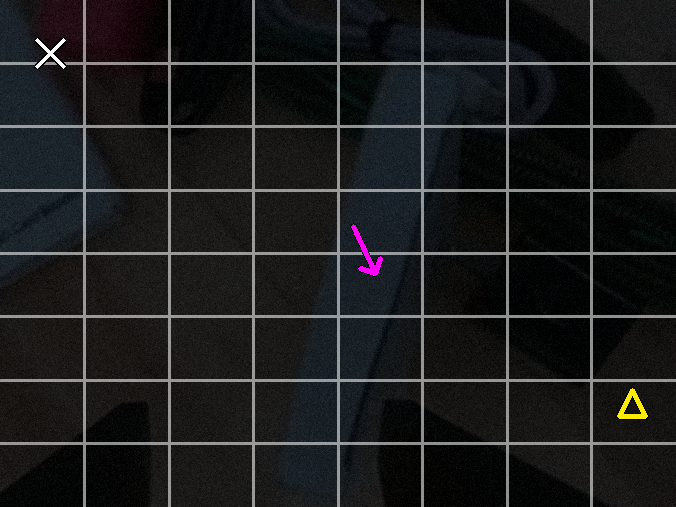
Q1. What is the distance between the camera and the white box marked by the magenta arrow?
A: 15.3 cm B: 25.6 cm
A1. A

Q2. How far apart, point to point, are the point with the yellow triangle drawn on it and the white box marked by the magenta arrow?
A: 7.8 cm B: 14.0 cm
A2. B

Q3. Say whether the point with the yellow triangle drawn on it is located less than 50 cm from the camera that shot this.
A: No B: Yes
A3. B

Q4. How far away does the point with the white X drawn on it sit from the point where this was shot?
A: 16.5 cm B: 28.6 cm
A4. B

